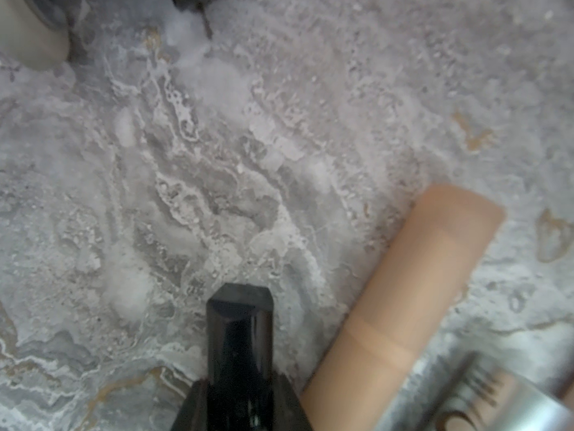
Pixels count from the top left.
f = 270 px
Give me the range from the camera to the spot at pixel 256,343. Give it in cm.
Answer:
7.2
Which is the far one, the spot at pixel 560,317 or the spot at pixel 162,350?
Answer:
spot at pixel 560,317
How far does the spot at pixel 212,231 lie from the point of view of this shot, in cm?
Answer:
8.4
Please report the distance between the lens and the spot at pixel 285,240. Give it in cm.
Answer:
8.8
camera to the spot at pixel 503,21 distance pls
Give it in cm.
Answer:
9.1
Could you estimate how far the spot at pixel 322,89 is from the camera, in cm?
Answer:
8.5
